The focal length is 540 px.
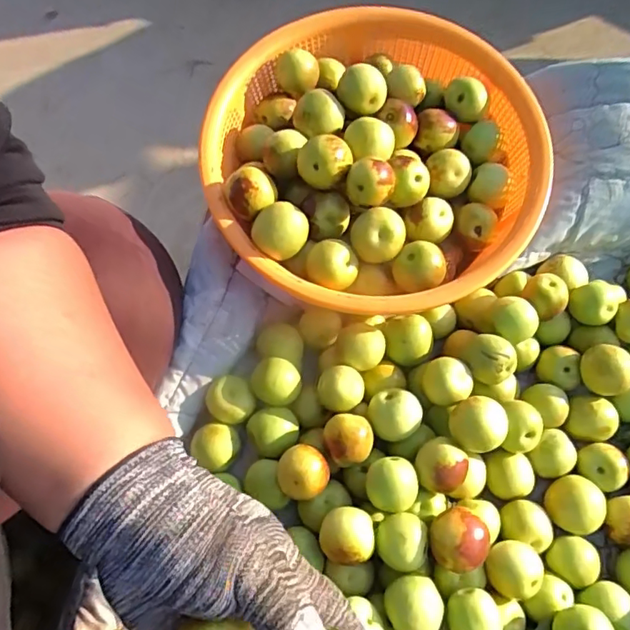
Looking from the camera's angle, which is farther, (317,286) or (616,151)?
(616,151)

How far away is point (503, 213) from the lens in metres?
0.439

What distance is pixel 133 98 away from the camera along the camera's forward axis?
1.333m

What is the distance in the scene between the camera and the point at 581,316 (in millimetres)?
415

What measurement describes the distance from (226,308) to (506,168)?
0.251 metres

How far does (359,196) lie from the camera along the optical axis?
15.16 inches

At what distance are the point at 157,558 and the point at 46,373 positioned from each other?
0.335 feet

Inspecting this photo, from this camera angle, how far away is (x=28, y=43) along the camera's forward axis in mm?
1359

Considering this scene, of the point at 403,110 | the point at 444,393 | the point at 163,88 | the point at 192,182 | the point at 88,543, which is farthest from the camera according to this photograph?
the point at 163,88

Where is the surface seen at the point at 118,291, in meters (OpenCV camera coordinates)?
(-0.138, -0.017, 0.384)

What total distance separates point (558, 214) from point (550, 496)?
219 mm

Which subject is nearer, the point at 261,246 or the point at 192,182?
the point at 261,246

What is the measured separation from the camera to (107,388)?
0.277m

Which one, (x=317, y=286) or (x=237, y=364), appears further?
(x=237, y=364)

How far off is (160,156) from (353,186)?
76.1 cm

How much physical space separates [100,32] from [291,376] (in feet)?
3.985

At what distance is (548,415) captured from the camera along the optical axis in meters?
0.389

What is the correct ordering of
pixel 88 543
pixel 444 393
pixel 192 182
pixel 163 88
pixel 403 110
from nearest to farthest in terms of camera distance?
1. pixel 88 543
2. pixel 444 393
3. pixel 403 110
4. pixel 192 182
5. pixel 163 88

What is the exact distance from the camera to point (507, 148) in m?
0.443

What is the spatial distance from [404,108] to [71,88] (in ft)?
4.150

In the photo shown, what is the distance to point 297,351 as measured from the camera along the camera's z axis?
42.4 centimetres

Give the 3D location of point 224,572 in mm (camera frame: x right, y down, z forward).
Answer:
(-40, 115, 242)

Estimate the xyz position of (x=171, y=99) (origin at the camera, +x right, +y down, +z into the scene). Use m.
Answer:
(-0.334, -0.503, 1.273)
